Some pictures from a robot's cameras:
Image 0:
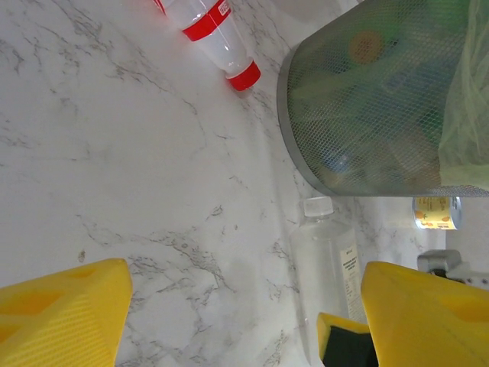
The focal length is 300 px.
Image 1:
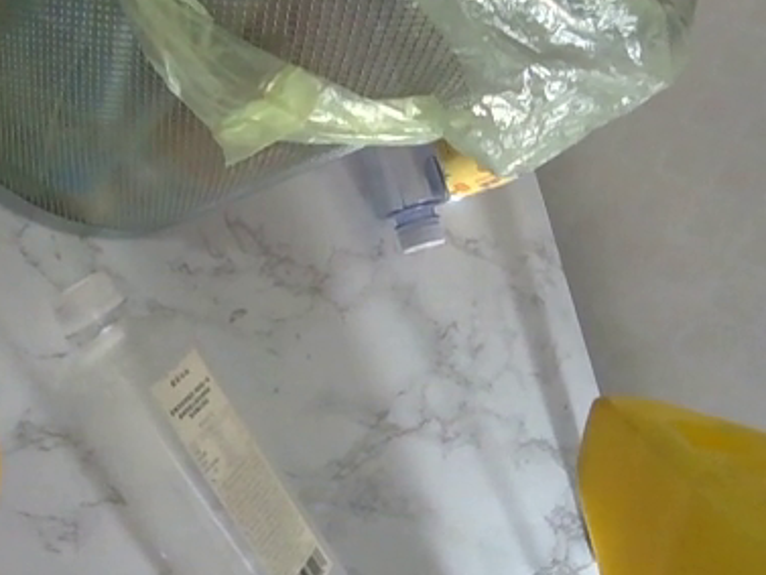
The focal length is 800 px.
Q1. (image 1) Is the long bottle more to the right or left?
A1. Left

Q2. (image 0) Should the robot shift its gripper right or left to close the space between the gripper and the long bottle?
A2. Right

